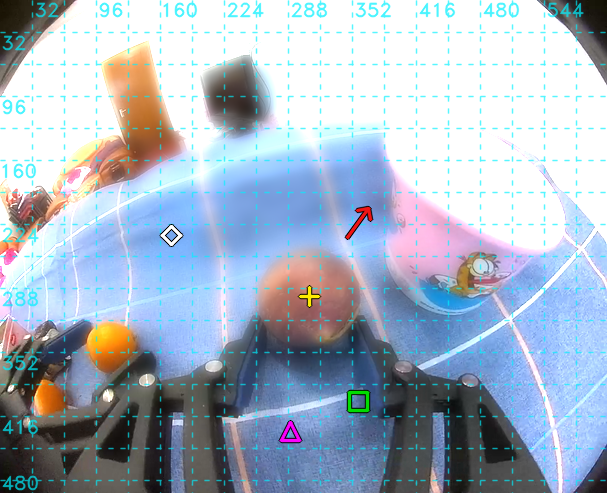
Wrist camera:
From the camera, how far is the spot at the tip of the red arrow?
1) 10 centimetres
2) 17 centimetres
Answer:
2
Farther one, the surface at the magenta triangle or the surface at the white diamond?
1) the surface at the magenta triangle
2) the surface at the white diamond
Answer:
2
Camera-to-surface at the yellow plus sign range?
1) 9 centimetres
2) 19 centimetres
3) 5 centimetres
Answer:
1
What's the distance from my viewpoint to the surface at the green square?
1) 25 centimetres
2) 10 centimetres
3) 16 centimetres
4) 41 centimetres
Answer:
2
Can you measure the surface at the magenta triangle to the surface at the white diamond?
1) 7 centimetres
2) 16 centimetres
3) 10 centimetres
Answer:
2
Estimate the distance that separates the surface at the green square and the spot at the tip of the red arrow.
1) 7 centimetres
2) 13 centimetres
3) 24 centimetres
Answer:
2
